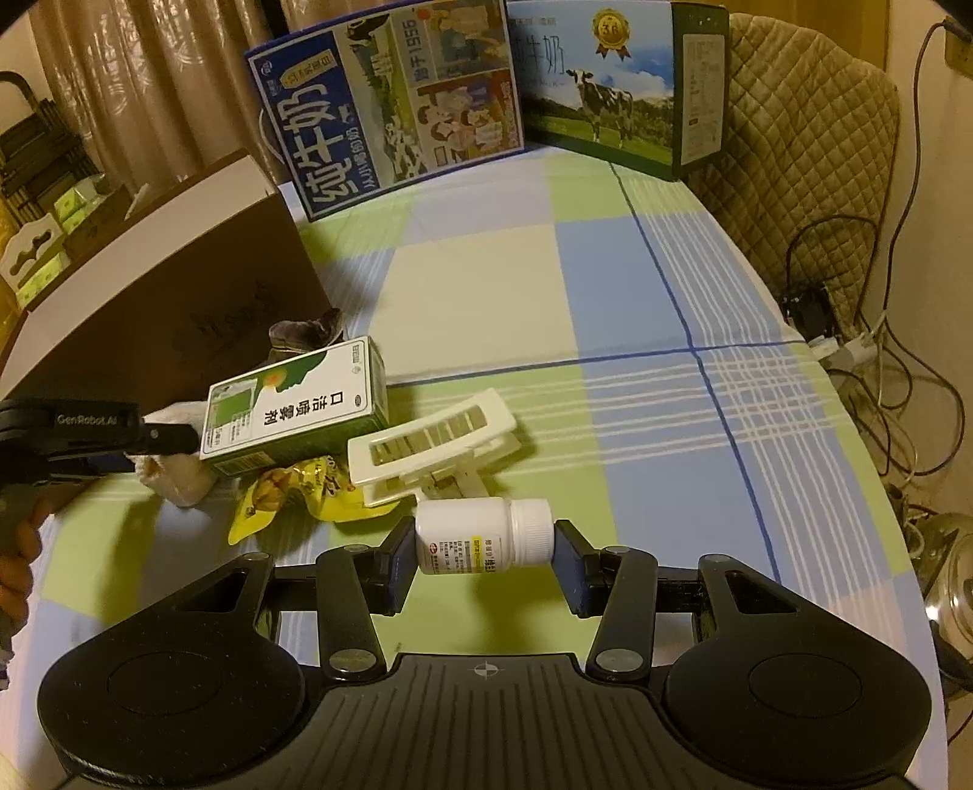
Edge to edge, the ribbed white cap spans 0.5 inches.
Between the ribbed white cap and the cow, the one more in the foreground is the ribbed white cap.
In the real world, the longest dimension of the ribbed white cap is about 0.8 inches.
